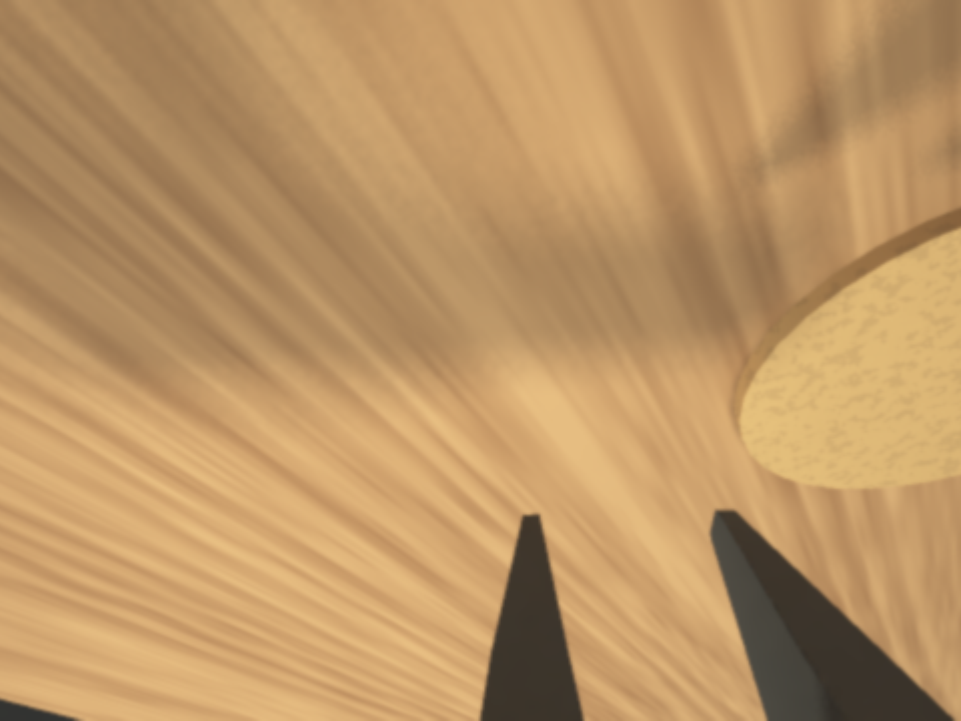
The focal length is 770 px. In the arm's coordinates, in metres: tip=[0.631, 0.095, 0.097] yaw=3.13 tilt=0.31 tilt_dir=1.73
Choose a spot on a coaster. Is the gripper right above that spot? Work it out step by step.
Coaster: at (927, 351)
Spot straight below the gripper: (568, 286)
Gap right in the image ≈ 0.072 m
Gap up in the image ≈ -0.020 m
Image right, in the arm's axes = (cos(yaw), sin(yaw)) = (cos(3.13), sin(3.13)) = (-1.000, 0.012)
Image up, in the arm's axes = (-sin(yaw), cos(yaw)) = (-0.012, -1.000)
Move = gap right × image right + gap up × image up = 0.072 × (-1.000, 0.012) + (-0.020) × (-0.012, -1.000) = (-0.072, 0.021) m
Target = tip + move = (0.631, 0.095) + (-0.072, 0.021) = (0.559, 0.116) m
Length of the move = √((-0.072)² + 0.021²) = 0.075 m
Lined up (within 0.02 m)? 0.075 ≥ 0.02, so no
